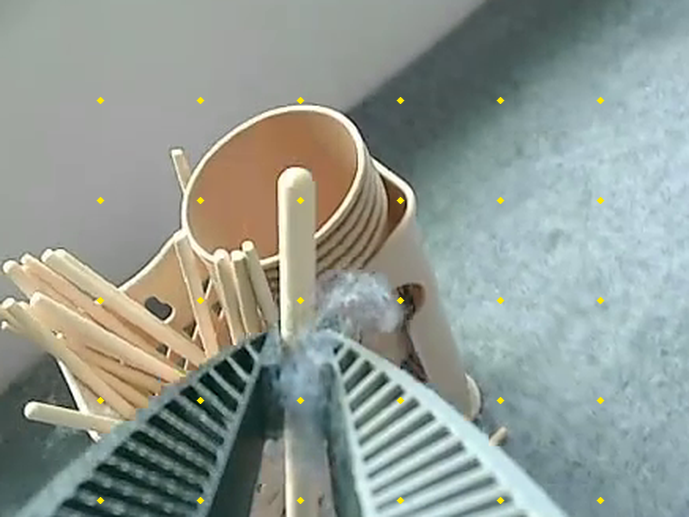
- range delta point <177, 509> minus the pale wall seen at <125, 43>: -14 inches
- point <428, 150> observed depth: 20 inches
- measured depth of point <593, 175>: 18 inches
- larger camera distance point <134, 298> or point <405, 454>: point <134, 298>
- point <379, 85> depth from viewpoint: 23 inches
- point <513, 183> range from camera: 19 inches
